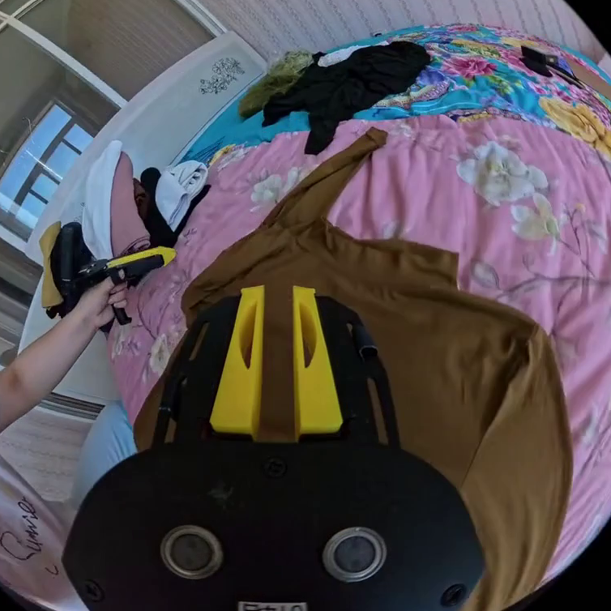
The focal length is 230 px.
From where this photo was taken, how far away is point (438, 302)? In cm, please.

~21.4 centimeters

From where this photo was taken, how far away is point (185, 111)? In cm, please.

~88.1 centimeters

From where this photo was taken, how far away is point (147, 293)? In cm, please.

~53.2 centimeters

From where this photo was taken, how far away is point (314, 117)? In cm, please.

~45.3 centimeters

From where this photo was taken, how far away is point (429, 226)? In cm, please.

~24.1 centimeters

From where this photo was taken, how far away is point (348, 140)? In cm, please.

~36.5 centimeters

